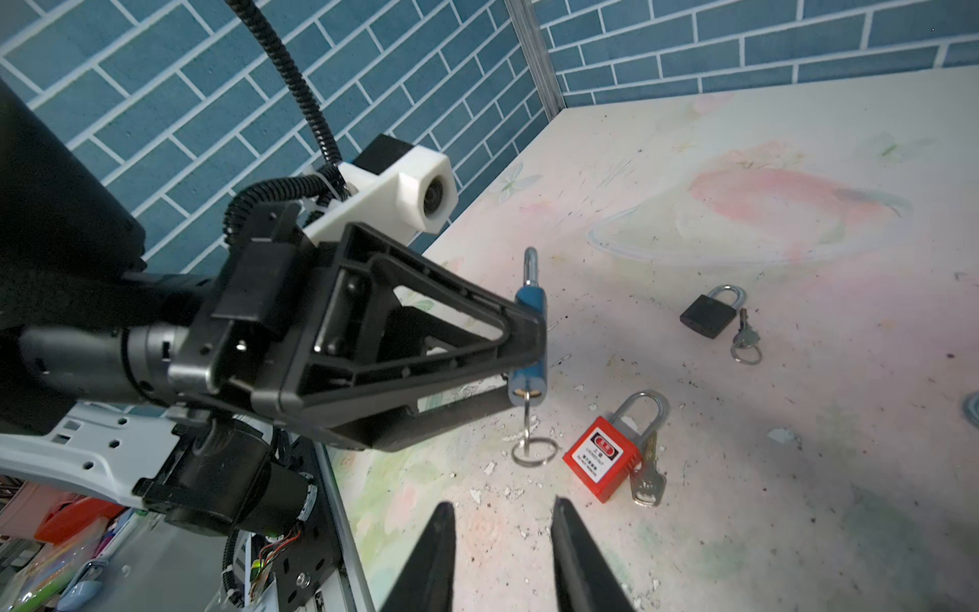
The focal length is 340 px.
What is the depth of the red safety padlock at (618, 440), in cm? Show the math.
Actual size ≈ 9.1 cm
Edges: (582, 481), (660, 394)
Size in the image = sqrt((660 - 582)^2 + (481 - 394)^2) = 117 px
Distance from the camera = focal length * actual size / size in the image = 340 * 9.1 / 117 = 26.4 cm
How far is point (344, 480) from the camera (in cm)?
40.5
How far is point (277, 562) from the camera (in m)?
0.37
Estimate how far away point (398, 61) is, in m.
0.58
